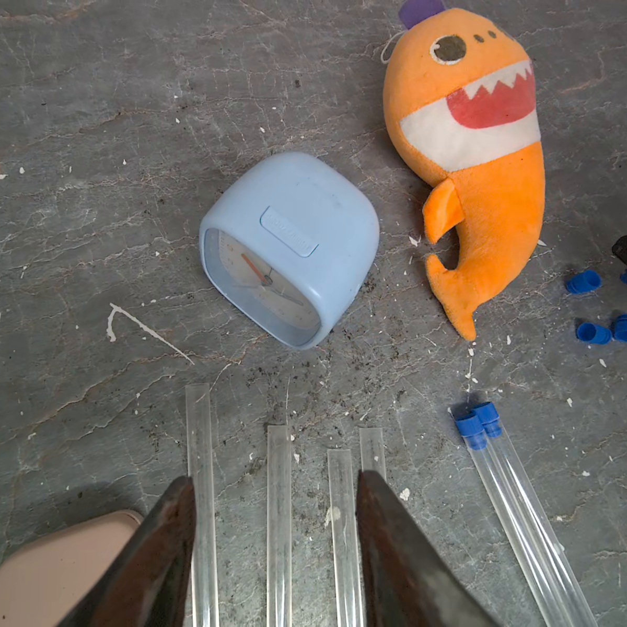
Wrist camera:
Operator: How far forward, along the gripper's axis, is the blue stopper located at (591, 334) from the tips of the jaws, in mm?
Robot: ~180 millimetres
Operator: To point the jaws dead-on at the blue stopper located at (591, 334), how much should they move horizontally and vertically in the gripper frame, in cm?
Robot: 25.7 centimetres to the right, then 6.5 centimetres down
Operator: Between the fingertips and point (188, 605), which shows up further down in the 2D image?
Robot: point (188, 605)
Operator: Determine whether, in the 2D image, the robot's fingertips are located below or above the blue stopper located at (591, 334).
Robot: below
